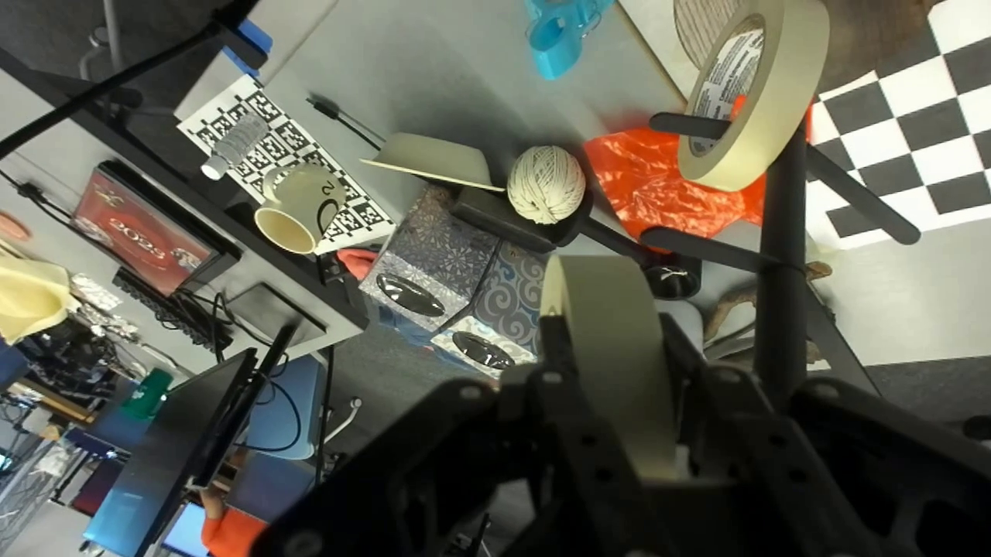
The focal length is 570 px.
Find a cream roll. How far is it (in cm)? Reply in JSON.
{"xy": [617, 348], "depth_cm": 15.4}
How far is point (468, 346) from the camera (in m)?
0.762
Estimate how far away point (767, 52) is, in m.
0.287
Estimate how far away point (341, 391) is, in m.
3.901
